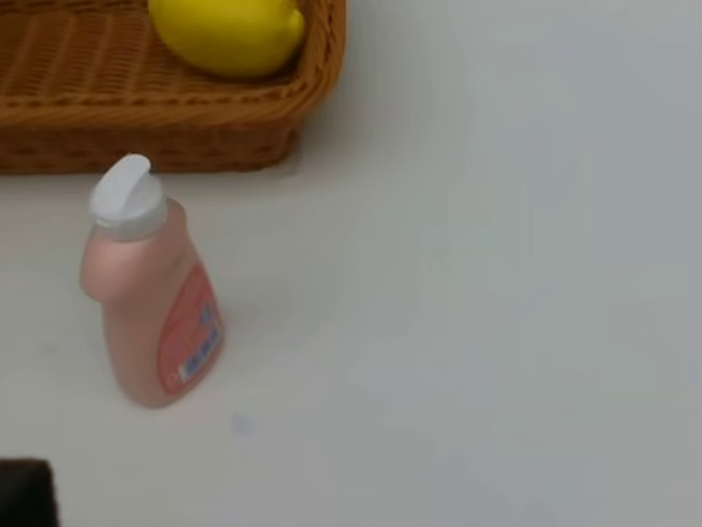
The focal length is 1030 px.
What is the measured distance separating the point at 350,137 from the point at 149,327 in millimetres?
195

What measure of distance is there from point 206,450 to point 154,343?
0.171 ft

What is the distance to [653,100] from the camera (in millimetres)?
580

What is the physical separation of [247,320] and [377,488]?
0.110m

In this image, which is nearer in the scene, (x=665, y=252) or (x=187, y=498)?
(x=187, y=498)

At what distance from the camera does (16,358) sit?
48.7 centimetres

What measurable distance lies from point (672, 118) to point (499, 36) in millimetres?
122

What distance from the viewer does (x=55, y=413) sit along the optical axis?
18.27 inches

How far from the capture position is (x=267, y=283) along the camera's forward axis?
0.507 meters

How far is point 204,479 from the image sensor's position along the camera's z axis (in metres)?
0.436

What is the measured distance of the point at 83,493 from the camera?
436mm

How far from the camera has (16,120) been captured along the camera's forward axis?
498mm

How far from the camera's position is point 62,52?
64.6cm

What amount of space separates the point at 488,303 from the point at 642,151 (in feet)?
0.450

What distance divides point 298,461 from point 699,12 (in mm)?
389

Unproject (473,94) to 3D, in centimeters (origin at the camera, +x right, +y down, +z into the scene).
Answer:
(7.1, -9.8, 59.4)

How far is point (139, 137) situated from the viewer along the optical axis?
0.527m

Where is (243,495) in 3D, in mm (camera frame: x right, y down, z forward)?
(-44, 95, 430)

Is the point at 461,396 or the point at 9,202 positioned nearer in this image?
the point at 461,396

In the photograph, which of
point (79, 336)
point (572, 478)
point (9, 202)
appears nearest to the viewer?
point (572, 478)

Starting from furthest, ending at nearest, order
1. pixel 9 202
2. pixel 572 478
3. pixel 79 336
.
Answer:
1. pixel 9 202
2. pixel 79 336
3. pixel 572 478

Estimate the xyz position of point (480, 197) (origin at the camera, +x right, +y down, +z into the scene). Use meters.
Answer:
(0.068, -0.034, 0.537)

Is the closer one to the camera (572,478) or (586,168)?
(572,478)
